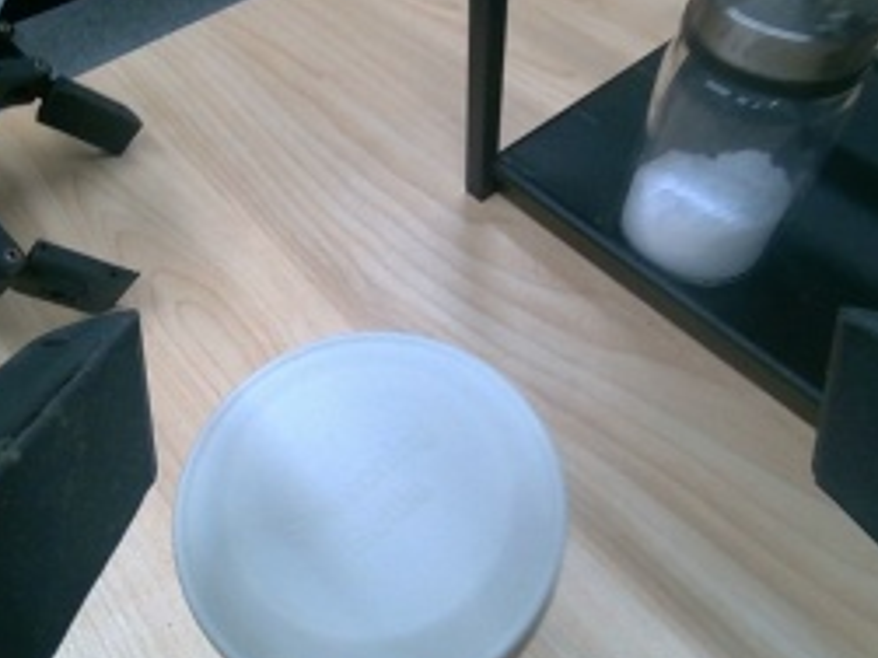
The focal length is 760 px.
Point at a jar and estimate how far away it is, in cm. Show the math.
Pixel: (736, 113)
Opposite edges: (658, 70), (831, 145)
Size in the image = √((831 − 658)² + (145 − 70)²) = 189 px
Real size ≈ 5.6 cm
Depth = focal length × real size ÷ size in the image = 760 × 5.6 ÷ 189 = 22.5 cm
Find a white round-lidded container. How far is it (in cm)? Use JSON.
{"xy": [369, 509], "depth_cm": 10.2}
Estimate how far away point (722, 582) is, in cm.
22.4
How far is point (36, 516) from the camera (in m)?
0.066
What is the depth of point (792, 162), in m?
0.231
